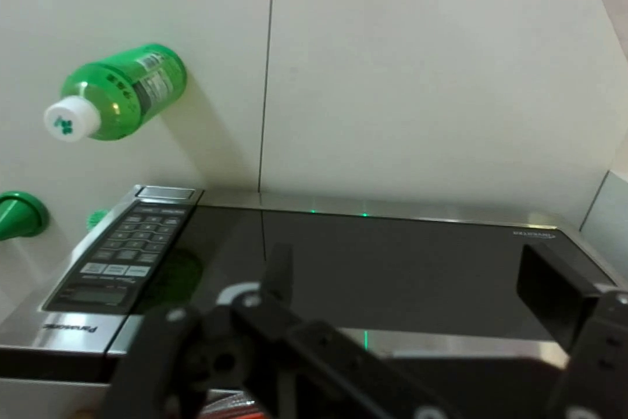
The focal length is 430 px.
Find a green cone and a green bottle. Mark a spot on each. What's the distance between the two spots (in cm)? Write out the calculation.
Green cone: pixel (20, 211), depth ≈ 55.7 cm
Green bottle: pixel (118, 91), depth ≈ 35.0 cm
Gap across the image ≈ 25.0 cm
Depth gap = 55.7 - 35.0 = 20.7 cm
Total distance = sqrt(gap across the image^2 + depth gap^2) = sqrt(25.0^2 + 20.7^2) = 32.5 cm
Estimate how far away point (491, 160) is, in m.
0.55
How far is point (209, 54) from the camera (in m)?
0.49
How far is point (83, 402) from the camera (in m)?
0.32
